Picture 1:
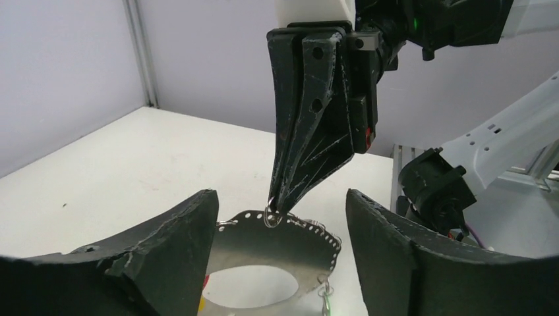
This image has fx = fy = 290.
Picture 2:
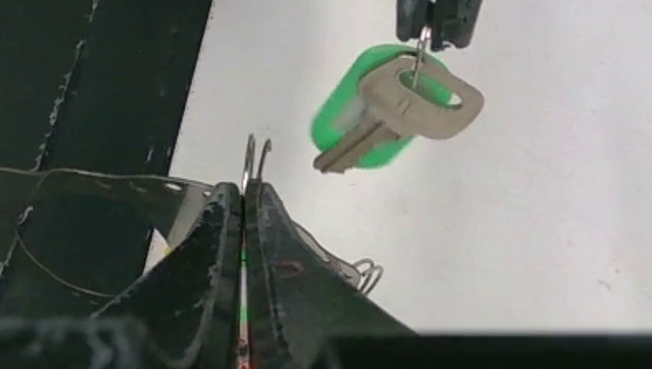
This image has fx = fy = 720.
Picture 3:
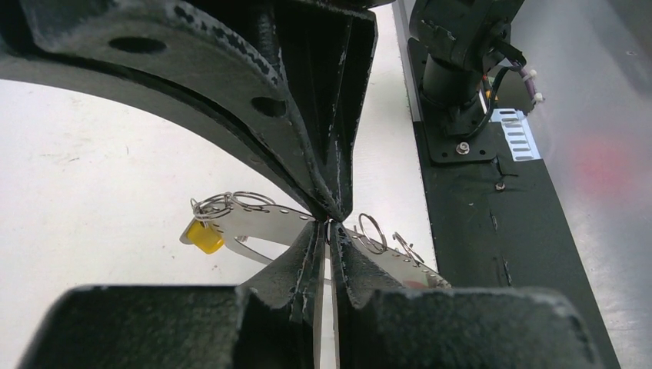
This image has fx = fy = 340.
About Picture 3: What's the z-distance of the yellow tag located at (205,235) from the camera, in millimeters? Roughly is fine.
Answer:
194
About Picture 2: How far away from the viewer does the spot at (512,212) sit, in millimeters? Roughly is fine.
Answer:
388
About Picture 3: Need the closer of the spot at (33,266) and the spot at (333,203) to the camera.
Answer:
spot at (333,203)
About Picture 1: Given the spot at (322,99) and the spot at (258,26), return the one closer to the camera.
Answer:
spot at (322,99)
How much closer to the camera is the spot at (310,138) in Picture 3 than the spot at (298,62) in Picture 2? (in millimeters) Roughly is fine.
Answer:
284
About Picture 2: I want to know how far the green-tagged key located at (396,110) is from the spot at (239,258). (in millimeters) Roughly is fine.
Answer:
54
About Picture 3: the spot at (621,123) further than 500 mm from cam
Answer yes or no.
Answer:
No.
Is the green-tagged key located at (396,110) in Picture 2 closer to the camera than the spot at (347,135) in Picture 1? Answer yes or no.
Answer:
Yes.
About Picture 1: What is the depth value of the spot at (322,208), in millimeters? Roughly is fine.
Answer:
495
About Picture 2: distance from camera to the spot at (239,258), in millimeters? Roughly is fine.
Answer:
105
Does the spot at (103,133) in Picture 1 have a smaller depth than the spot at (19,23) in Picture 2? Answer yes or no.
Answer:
No.
